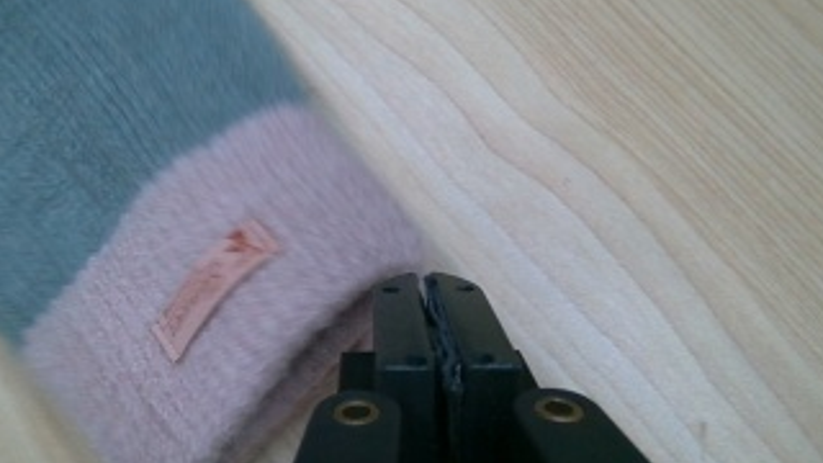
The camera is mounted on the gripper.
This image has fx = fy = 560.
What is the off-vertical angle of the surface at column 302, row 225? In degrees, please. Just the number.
74
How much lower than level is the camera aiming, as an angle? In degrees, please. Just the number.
70
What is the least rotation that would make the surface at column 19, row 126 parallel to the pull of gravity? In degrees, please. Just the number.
81
